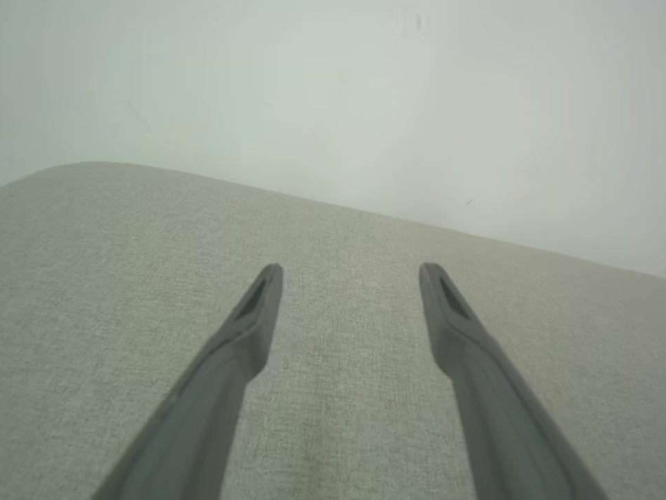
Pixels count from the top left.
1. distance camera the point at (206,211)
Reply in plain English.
The z-distance from the camera to the point at (206,211) is 36.2 centimetres.
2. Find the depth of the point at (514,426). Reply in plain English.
From the lens, the point at (514,426) is about 5.9 centimetres away.
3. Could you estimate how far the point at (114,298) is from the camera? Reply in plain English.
By my estimate, the point at (114,298) is 23.6 centimetres from the camera.
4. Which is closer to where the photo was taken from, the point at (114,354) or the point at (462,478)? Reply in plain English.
Weighing the point at (114,354) against the point at (462,478) for camera distance, the nearer is the point at (462,478).
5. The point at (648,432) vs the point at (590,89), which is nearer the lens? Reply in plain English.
Of the point at (590,89) and the point at (648,432), the one nearer the lens is the point at (648,432).
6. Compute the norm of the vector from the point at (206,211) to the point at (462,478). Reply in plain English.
The distance separating the point at (206,211) and the point at (462,478) is roughly 32.4 centimetres.
